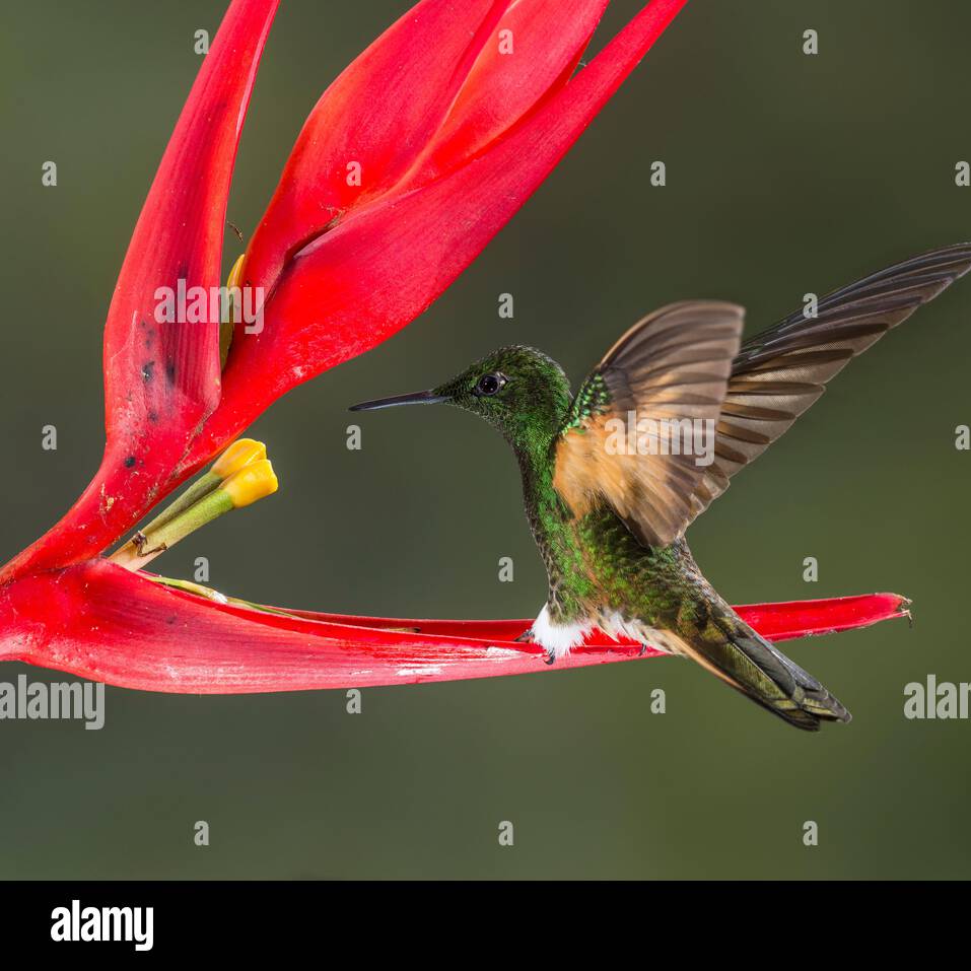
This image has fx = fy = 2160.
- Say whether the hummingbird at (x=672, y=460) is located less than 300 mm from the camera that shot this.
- No
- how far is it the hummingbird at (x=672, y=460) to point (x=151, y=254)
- 95 mm
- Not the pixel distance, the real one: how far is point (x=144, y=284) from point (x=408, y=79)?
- 59 mm
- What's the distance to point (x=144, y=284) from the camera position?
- 369 mm
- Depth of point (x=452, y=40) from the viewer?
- 382 mm
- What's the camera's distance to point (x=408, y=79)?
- 382 mm
